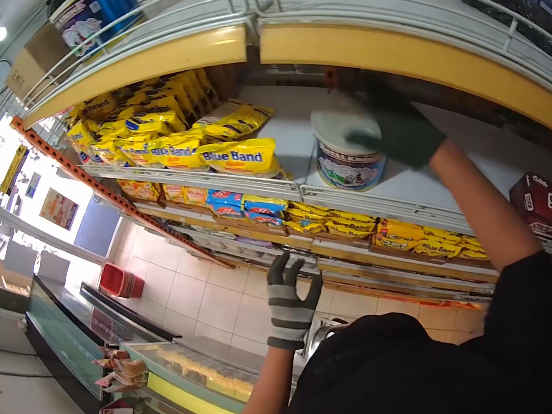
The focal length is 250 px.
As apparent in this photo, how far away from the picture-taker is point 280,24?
0.184 m

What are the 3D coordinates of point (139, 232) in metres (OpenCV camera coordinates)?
(-1.700, 0.281, 2.750)

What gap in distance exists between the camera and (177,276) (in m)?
2.377

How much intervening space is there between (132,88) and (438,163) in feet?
2.861

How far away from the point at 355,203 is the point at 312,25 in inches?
14.84

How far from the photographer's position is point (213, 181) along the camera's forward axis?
0.585 metres

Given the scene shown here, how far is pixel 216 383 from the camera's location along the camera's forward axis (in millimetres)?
1191

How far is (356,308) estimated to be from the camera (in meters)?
1.883

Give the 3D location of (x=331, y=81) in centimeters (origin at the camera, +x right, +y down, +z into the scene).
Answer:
(15.3, -36.8, 64.3)

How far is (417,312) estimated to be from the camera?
1.734 metres

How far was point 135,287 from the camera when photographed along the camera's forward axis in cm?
226.3

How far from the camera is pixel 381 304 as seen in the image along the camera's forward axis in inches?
72.80

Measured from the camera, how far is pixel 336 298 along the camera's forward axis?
76.19 inches

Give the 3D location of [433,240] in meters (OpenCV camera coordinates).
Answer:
(0.451, 0.090, 0.607)

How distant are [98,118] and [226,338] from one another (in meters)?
1.984

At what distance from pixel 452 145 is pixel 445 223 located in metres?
0.216
